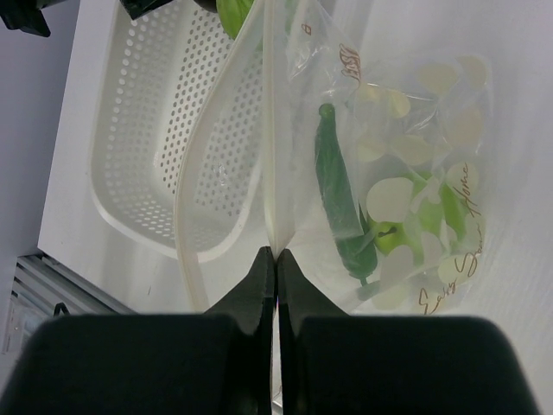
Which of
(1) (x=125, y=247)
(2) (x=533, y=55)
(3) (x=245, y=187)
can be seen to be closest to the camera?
(2) (x=533, y=55)

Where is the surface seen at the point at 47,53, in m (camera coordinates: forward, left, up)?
(0.559, 0.390, 0.264)

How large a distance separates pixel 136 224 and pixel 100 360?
1.268 ft

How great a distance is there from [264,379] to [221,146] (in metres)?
0.381

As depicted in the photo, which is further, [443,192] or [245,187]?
[245,187]

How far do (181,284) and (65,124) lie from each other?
35.2 cm

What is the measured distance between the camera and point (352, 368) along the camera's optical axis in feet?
0.102

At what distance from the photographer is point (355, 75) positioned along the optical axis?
337mm

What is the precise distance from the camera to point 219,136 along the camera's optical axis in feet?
1.377

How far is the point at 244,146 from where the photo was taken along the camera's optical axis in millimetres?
409

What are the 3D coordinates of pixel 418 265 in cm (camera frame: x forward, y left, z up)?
(30.6, -12.6, -5.0)

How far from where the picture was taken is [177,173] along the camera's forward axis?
1.493 ft

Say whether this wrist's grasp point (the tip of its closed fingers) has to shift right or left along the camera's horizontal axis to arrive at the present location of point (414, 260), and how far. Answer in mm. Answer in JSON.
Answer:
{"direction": "right", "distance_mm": 124}

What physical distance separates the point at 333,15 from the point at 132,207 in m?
0.321

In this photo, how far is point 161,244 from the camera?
360mm

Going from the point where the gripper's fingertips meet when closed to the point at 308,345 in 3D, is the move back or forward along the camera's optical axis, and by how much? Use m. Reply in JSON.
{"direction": "back", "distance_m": 0.115}

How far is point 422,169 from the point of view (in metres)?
0.310

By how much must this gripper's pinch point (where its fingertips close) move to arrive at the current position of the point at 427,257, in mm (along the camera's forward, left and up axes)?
(154, -134, -22)

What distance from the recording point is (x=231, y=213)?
16.49 inches

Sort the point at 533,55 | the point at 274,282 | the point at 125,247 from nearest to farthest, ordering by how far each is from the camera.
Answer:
the point at 274,282
the point at 533,55
the point at 125,247

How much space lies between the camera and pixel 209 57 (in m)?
0.428

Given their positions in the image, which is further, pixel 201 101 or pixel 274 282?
pixel 201 101

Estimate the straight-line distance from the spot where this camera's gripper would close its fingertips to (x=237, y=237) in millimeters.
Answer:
178

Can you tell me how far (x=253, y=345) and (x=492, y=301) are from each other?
0.331m

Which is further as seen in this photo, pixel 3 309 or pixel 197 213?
pixel 3 309

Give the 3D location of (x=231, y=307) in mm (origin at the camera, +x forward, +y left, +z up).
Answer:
(83, 12, -23)

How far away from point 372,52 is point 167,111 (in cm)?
27.7
